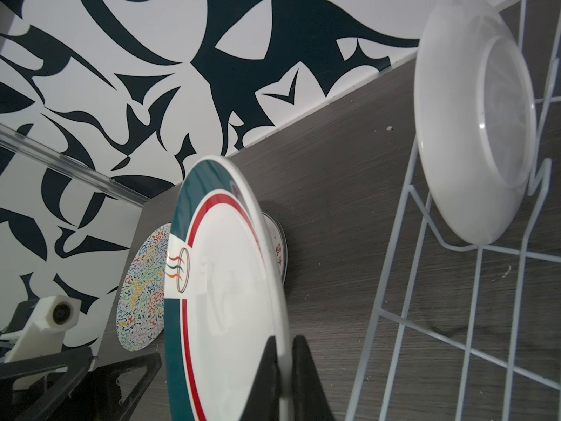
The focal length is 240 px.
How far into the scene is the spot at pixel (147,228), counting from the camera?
Roughly 669 millimetres
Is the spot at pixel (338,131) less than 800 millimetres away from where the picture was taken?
Yep
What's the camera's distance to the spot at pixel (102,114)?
Roughly 527 millimetres
